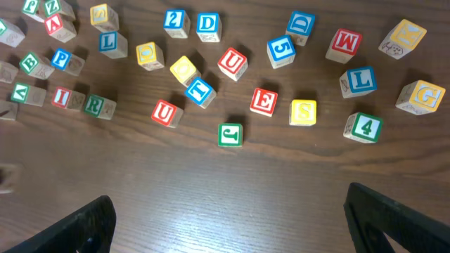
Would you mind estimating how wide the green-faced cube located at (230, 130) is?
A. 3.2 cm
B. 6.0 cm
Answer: A
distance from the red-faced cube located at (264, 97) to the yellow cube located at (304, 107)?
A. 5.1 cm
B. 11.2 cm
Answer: A
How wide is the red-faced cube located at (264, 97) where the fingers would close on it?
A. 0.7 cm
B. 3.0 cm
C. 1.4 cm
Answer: B
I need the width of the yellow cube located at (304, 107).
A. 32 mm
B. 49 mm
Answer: A
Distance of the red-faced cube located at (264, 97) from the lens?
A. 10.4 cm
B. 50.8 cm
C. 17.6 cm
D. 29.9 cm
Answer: D
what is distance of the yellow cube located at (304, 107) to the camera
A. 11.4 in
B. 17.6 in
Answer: A
